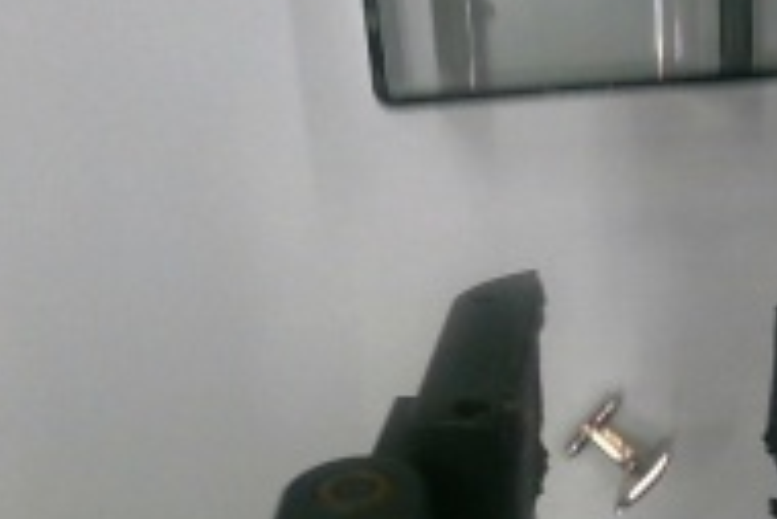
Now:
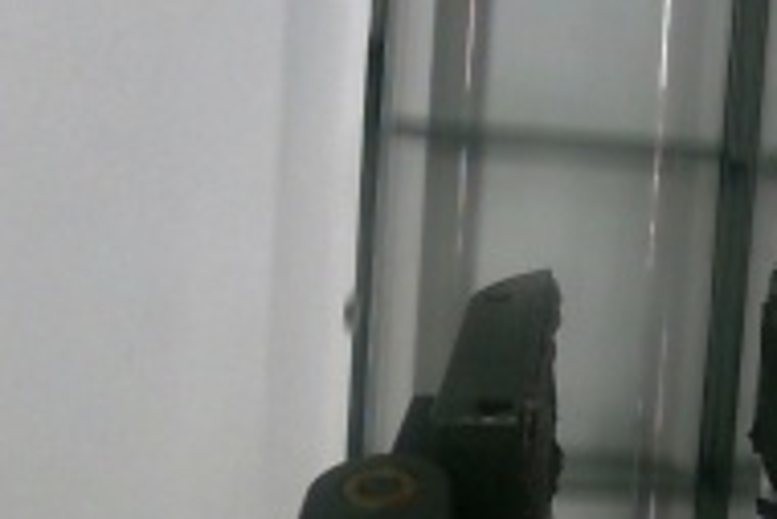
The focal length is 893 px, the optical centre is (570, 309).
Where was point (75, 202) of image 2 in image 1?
out of view
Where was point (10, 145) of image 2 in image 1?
out of view
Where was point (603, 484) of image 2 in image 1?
out of view
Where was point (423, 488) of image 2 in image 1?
on the gripper
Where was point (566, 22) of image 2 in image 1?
out of view
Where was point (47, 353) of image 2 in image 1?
out of view
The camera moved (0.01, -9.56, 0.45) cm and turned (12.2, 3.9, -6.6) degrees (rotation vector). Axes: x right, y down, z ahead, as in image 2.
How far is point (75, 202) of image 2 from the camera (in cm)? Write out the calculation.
In image 1: out of view, so can't triangulate
Depth by eye ≈ 16.2 cm
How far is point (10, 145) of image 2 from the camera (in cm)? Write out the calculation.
In image 1: out of view, so can't triangulate
Depth by eye ≈ 16.0 cm
